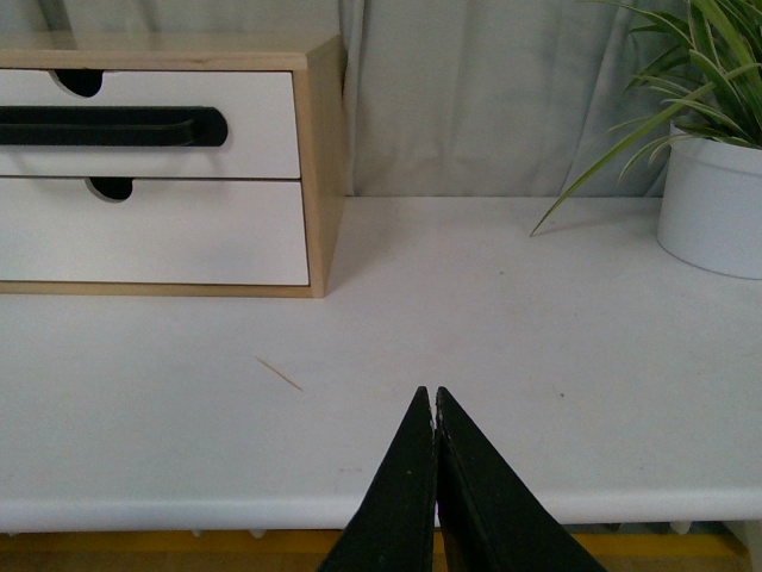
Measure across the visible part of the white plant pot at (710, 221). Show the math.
Physical size ≈ 12.9 cm
Edges: (707, 269), (728, 144)
Apparent size = √((728 − 707)² + (269 − 144)²) = 127 px
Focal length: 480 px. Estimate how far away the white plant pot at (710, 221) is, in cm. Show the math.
Depth = focal length × physical size ÷ apparent size = 480 × 12.9 ÷ 127 = 48.8 cm
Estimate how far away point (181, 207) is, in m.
0.396
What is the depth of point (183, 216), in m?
0.400
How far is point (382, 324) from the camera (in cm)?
41.3
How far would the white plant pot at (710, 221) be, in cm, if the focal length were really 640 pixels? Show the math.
Depth = focal length × physical size ÷ apparent size = 640 × 12.9 ÷ 127 = 65.0 cm
